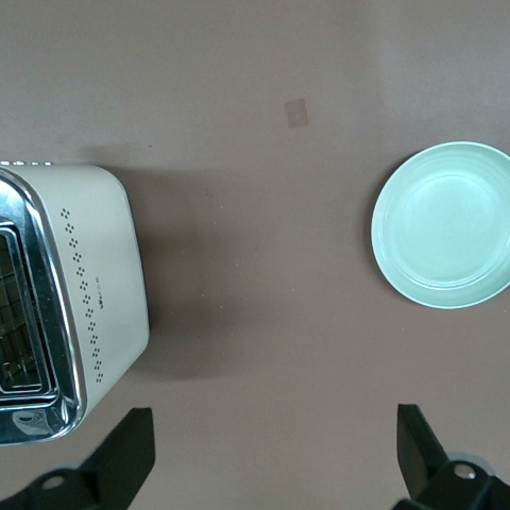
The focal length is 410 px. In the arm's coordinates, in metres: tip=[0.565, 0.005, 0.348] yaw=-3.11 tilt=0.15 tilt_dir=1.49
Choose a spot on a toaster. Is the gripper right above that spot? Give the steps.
Toaster: at (53, 307)
Spot straight below the gripper: (299, 243)
Error right in the picture ≈ -0.201 m
Error up in the picture ≈ -0.014 m
Picture right, in the arm's axes = (cos(yaw), sin(yaw)) = (cos(-3.11), sin(-3.11)) = (-1.000, -0.032)
Picture up, in the arm's axes = (-sin(yaw), cos(yaw)) = (0.032, -1.000)
Move = error right × picture right + error up × picture up = -0.201 × (-1.000, -0.032) + (-0.014) × (0.032, -1.000) = (0.201, 0.020) m
Target = tip + move = (0.565, 0.005) + (0.201, 0.020) = (0.766, 0.025) m
Length of the move = √(0.201² + 0.020²) = 0.202 m
Lined up (within 0.02 m)? 0.202 ≥ 0.02, so no
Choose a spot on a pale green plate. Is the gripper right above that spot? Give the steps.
Pale green plate: at (455, 222)
Spot straight below the gripper: (299, 243)
Error right in the picture ≈ 0.189 m
Error up in the picture ≈ 0.023 m
Picture right, in the arm's axes = (cos(yaw), sin(yaw)) = (cos(-3.11), sin(-3.11)) = (-1.000, -0.032)
Picture up, in the arm's axes = (-sin(yaw), cos(yaw)) = (0.032, -1.000)
Move = error right × picture right + error up × picture up = 0.189 × (-1.000, -0.032) + 0.023 × (0.032, -1.000) = (-0.188, -0.029) m
Target = tip + move = (0.565, 0.005) + (-0.188, -0.029) = (0.377, -0.024) m
Length of the move = √((-0.188)² + (-0.029)²) = 0.190 m
Lined up (within 0.02 m)? 0.190 ≥ 0.02, so no
